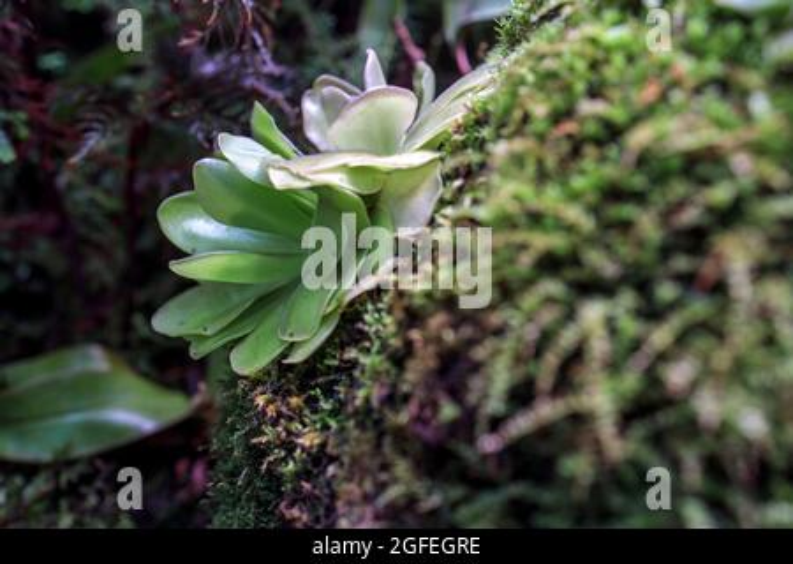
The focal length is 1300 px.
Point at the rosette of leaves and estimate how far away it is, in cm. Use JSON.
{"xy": [296, 200], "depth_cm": 35.8}
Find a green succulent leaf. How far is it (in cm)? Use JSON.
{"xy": [344, 170], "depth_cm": 33.7}
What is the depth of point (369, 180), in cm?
34.2
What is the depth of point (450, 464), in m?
0.293
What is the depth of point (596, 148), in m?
0.292
